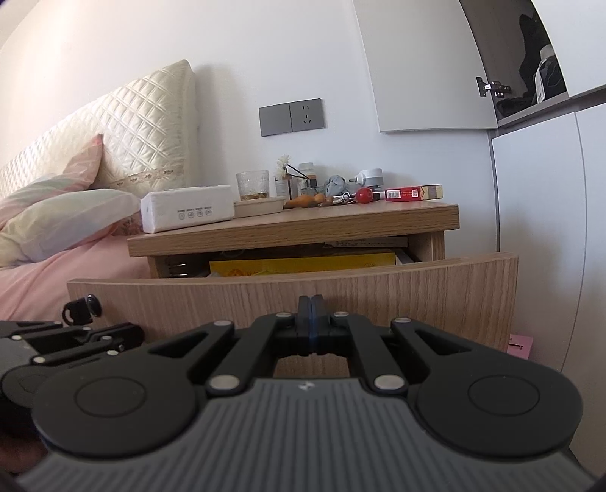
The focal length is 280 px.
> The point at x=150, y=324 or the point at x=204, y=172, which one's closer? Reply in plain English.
Comparing the point at x=204, y=172 with the point at x=150, y=324, the nearer to the camera is the point at x=150, y=324.
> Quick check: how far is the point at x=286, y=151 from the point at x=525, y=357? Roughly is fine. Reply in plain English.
A straight line from the point at x=286, y=151 to the point at x=525, y=357 would be 78 cm long.
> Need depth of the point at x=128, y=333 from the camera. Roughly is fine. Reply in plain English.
The distance from the camera to the point at x=128, y=333 comes out to 18 cm.
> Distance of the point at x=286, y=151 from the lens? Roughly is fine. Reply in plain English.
The z-distance from the camera to the point at x=286, y=151 is 74 cm.
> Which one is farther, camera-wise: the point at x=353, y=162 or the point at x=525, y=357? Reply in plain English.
Comparing how far the point at x=353, y=162 and the point at x=525, y=357 are from the camera, the farther is the point at x=353, y=162.
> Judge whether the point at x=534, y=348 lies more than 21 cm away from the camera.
yes
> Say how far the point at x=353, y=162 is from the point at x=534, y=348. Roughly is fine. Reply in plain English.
Taking depth into account, the point at x=353, y=162 and the point at x=534, y=348 are 68 cm apart.
